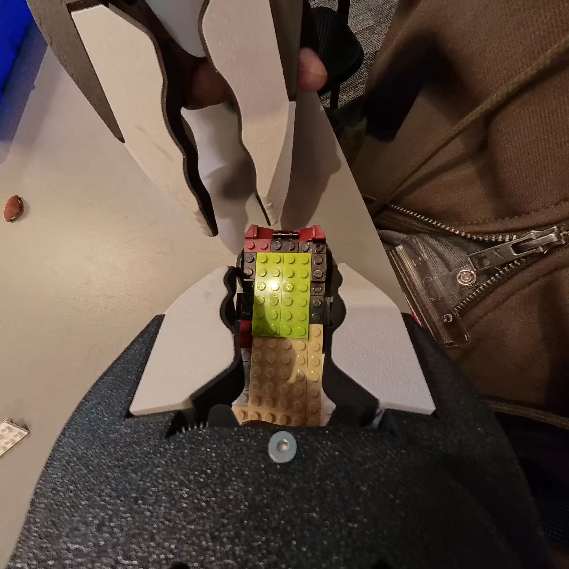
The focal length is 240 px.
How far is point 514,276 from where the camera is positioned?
115mm

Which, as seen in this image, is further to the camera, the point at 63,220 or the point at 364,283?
the point at 63,220

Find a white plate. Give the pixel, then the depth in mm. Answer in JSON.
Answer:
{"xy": [9, 431], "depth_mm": 164}

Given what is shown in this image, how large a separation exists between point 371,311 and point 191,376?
66mm

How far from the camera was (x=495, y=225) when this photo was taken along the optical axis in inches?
4.52

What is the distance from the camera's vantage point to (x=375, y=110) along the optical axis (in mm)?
171

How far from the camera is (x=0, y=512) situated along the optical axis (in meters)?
0.165

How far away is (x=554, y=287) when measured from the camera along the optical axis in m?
0.105

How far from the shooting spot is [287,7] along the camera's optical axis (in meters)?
0.086

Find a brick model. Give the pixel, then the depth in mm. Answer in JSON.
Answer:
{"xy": [284, 308], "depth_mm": 134}

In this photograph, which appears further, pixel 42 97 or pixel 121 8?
pixel 42 97

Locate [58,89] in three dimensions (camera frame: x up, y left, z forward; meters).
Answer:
(0.160, 0.186, 0.197)

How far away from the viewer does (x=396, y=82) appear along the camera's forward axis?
15.1 cm

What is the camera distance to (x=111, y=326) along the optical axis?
0.171m

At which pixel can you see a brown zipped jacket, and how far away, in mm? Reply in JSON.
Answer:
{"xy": [492, 154], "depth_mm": 107}

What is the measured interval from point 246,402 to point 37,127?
0.895 ft

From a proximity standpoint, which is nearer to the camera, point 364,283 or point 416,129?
point 364,283

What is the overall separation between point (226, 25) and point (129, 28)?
0.114ft

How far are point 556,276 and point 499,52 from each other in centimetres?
9.3

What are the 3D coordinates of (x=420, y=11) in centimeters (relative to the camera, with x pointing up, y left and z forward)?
(13.2, -6.6, 11.6)

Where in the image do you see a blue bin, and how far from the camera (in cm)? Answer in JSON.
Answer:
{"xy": [12, 46], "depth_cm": 19.7}
